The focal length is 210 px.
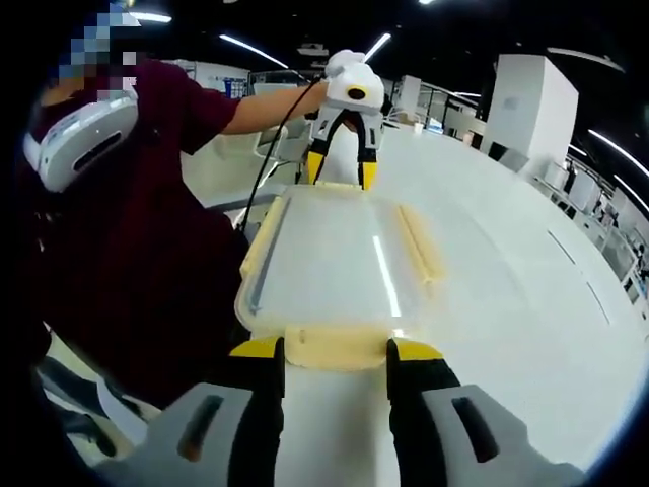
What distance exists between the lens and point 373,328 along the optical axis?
131mm

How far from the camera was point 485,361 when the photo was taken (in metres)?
0.11

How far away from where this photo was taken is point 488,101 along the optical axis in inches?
87.66

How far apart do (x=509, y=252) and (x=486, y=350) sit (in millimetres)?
182

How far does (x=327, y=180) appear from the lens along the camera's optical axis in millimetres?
314

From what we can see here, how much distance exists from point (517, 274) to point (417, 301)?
164mm

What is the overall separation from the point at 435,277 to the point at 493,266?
10.5cm

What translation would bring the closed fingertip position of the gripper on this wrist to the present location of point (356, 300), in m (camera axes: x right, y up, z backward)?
(0.003, 0.017, -0.022)

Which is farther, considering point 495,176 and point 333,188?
point 495,176

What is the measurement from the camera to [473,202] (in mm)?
340

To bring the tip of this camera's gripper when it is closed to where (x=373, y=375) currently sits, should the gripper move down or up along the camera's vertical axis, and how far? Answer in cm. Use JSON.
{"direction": "down", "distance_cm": 1.9}

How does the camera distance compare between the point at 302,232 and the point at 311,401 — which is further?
the point at 302,232

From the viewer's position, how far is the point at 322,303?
144 millimetres

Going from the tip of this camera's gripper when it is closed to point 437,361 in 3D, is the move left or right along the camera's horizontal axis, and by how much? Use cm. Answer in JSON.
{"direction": "right", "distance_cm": 3.5}

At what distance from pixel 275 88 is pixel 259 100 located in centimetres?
125.9

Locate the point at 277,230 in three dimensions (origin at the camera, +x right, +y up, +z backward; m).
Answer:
(-0.057, 0.016, -0.202)

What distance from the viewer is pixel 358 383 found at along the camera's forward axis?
0.339 feet

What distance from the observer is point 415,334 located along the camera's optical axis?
0.427 ft

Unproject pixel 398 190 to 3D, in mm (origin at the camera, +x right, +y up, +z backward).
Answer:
(95, 89, -316)

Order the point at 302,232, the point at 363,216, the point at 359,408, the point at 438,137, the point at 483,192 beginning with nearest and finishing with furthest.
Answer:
the point at 359,408, the point at 302,232, the point at 363,216, the point at 483,192, the point at 438,137

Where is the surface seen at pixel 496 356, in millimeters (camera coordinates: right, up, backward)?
(122, -83, -114)

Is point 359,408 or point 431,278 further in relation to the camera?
point 431,278

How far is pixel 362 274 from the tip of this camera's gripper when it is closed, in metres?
0.06

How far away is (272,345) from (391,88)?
7.17 meters

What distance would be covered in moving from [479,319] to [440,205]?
8.00 inches

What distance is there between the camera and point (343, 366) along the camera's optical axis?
11.0cm

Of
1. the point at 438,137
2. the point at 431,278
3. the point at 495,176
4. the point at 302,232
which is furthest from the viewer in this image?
the point at 438,137
